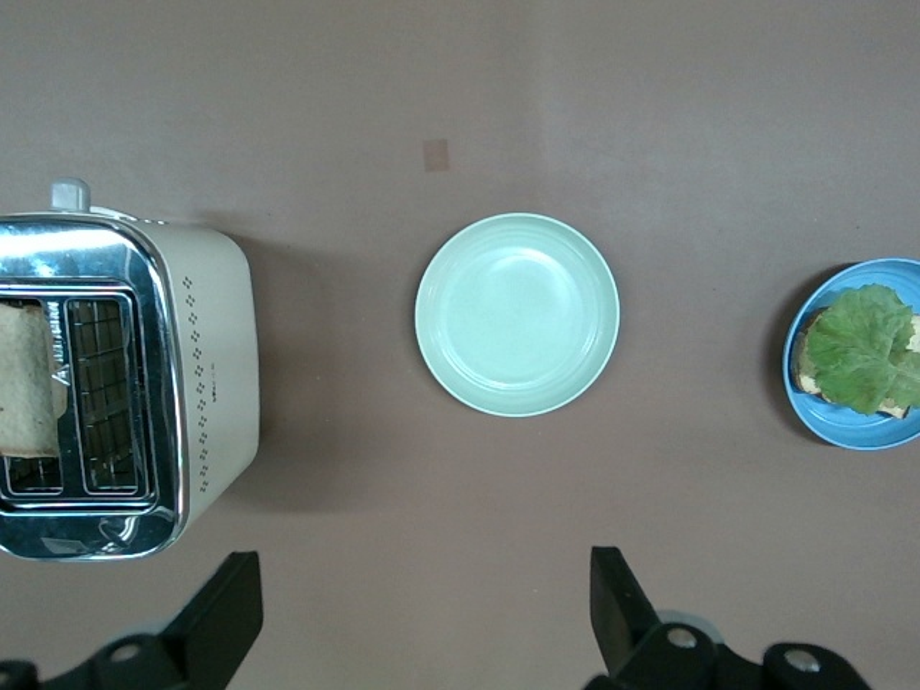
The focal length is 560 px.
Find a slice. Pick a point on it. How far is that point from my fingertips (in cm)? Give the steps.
Where the fingertips would meet: pixel (429, 561), depth ≈ 16.4 cm
Slice: pixel (29, 381), depth ≈ 38.2 cm
Forward = object depth − fingertip depth = 38.2 − 16.4 = 21.8 cm
Right of the fingertips ≈ -29.1 cm
Down from the fingertips ≈ -4.1 cm
Straight-line distance = √(forward² + right² + down²) = √(21.8² + (-29.1)² + (-4.1)²) = 36.6 cm
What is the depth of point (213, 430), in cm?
44.4
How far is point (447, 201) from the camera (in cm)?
54.5
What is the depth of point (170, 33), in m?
0.512
